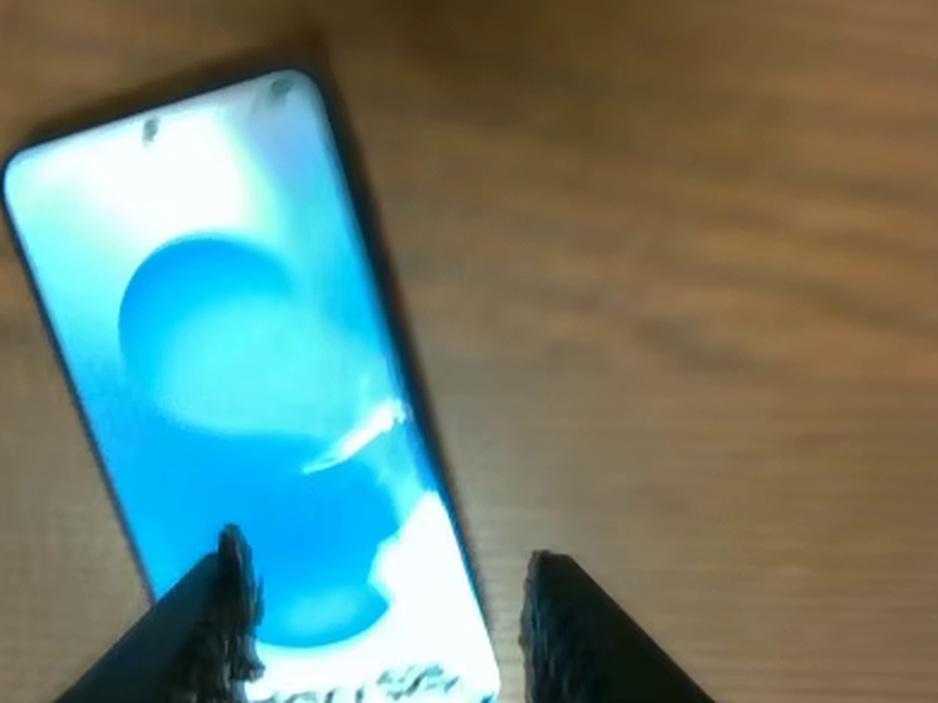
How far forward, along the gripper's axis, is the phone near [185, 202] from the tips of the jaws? 8.9 cm
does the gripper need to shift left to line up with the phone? Yes
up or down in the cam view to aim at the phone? Up
